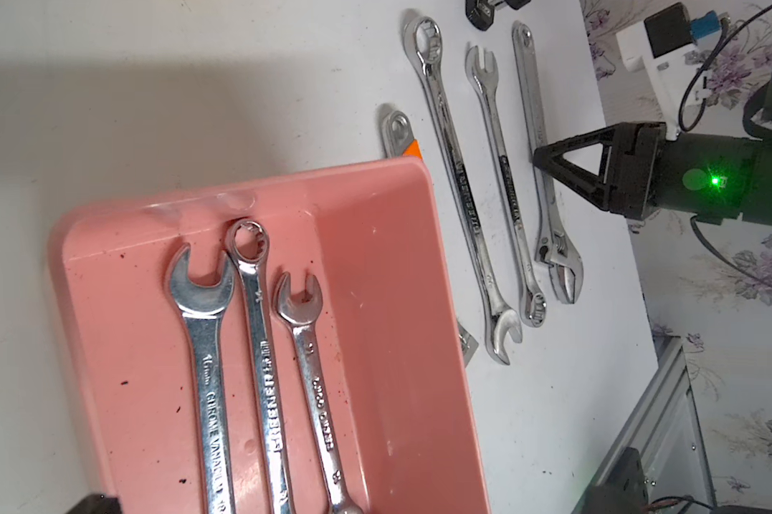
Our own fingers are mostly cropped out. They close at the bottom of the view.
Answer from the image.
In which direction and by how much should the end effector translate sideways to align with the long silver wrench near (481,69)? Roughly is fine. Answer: right by 107 millimeters
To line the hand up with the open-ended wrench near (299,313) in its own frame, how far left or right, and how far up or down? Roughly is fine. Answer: left by 32 millimeters and down by 64 millimeters
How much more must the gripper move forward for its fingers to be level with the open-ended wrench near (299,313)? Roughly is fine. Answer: 155 millimeters
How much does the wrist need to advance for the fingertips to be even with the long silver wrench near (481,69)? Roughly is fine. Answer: 372 millimeters
